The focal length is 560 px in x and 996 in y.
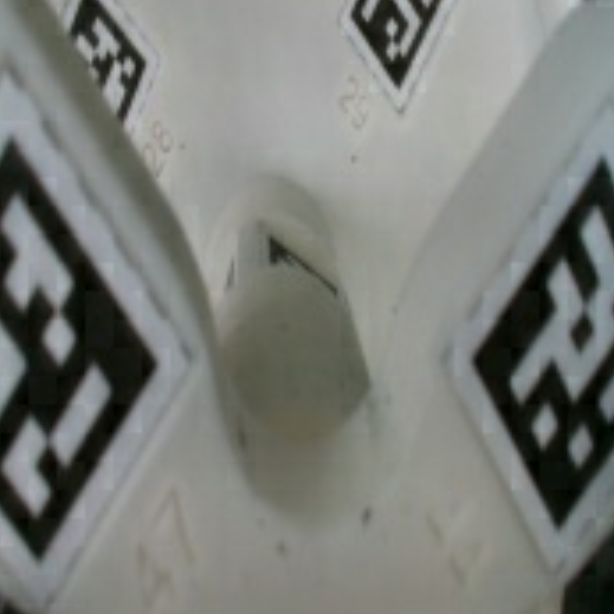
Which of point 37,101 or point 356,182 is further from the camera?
point 356,182

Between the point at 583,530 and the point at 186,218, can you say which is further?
the point at 186,218

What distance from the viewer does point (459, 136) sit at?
17.6 cm

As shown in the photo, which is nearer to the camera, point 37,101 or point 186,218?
point 37,101

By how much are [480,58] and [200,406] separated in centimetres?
14.0

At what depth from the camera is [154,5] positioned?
0.522 ft

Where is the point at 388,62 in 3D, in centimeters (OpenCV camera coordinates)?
(2.4, -4.1, 16.9)

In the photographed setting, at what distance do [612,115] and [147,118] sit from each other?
0.446 ft

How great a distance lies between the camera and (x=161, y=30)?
16.1 cm

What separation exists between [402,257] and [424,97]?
29 mm

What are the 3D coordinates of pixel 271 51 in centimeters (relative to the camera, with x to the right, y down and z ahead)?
(-1.0, -4.2, 16.5)

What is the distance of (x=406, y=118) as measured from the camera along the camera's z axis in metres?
0.17

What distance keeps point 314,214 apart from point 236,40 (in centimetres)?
3.7

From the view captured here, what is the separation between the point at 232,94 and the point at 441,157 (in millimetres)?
66

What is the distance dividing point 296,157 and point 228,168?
0.02 metres

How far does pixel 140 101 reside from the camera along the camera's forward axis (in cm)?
16.3

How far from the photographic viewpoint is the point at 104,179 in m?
0.05

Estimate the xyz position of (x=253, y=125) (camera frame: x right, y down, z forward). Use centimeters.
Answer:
(-1.6, -3.1, 16.9)

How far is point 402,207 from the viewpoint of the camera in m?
0.18

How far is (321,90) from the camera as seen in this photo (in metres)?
0.17

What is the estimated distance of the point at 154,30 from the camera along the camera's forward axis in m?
0.16
